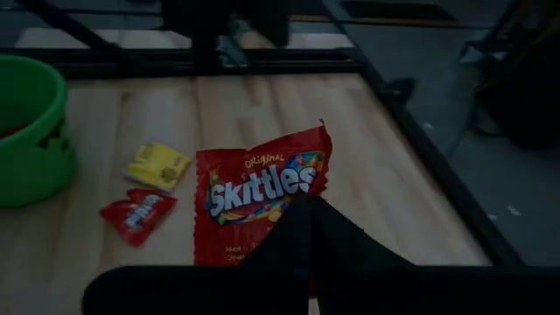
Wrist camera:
(1) Would the yellow foil candy packet at <158, 165> take up less of the picture if it were relocated to the red candy packet at <249, 179>'s position?
Solution: no
(2) If a person has spotted the red candy packet at <249, 179>, is looking leftward in the picture the right advice for finding the yellow foil candy packet at <158, 165>?
Solution: yes
(3) With focus locked on the red candy packet at <249, 179>, does the yellow foil candy packet at <158, 165> sit behind the focus or in front of the focus?
Solution: behind the focus
(4) Two claims: the red candy packet at <249, 179> is to the left of the yellow foil candy packet at <158, 165>, or the red candy packet at <249, 179> is to the right of the yellow foil candy packet at <158, 165>, from the camera's view. Which direction appears in the true claim: right or left?
Solution: right
